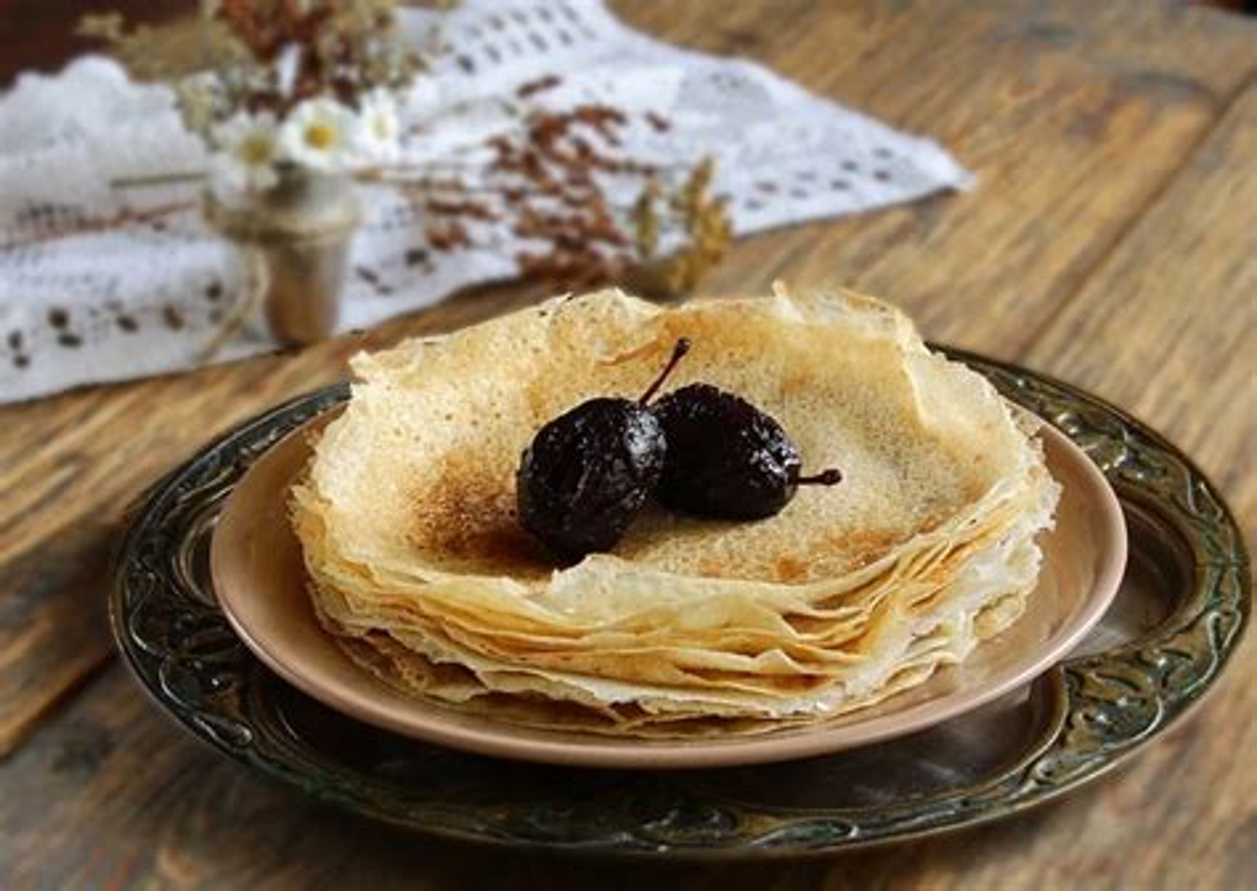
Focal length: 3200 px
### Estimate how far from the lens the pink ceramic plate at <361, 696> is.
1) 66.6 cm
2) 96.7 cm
1

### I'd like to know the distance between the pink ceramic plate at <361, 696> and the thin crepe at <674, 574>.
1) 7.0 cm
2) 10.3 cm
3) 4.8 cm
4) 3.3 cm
1

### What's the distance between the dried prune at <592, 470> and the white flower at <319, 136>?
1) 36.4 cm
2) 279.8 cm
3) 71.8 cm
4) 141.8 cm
1

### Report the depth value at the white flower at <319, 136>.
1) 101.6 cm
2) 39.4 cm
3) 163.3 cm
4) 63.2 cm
1

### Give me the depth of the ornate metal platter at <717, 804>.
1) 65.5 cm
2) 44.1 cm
1

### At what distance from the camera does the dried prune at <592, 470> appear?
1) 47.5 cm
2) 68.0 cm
2

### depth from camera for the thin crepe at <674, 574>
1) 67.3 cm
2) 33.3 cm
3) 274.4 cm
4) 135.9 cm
1

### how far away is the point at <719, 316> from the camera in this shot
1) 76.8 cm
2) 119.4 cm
1

